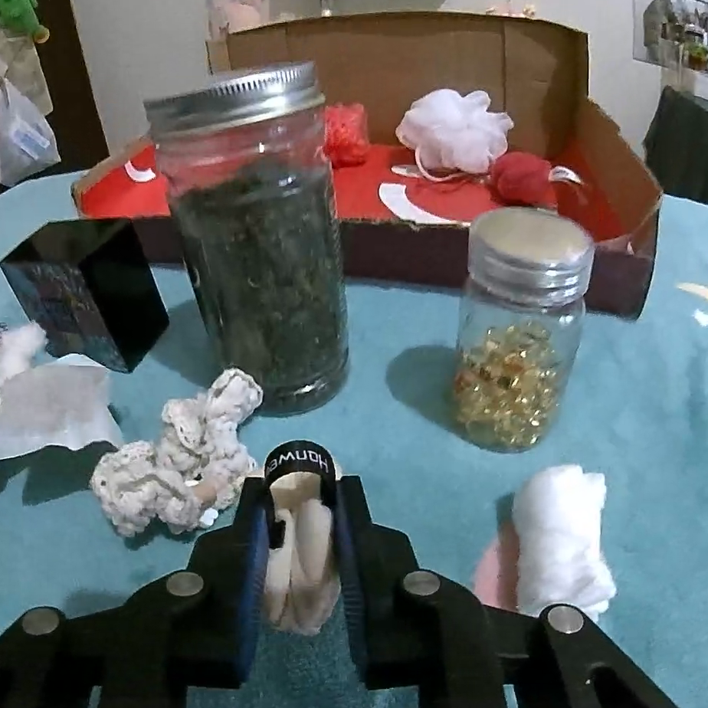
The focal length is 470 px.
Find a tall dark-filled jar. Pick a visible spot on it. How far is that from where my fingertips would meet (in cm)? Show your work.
Where the fingertips would meet: at (302, 502), depth ≈ 12.9 cm
Tall dark-filled jar: at (244, 168), depth ≈ 12.6 cm
Ahead = object depth - fingertip depth = 12.6 - 12.9 = -0.3 cm
Right of the fingertips ≈ -1.6 cm
Down from the fingertips ≈ -9.4 cm
Distance = √(ahead² + right² + down²) = √((-0.3)² + (-1.6)² + (-9.4)²) = 9.5 cm
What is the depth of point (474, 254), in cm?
13.1
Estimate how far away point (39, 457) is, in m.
0.189
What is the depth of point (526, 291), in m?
0.122
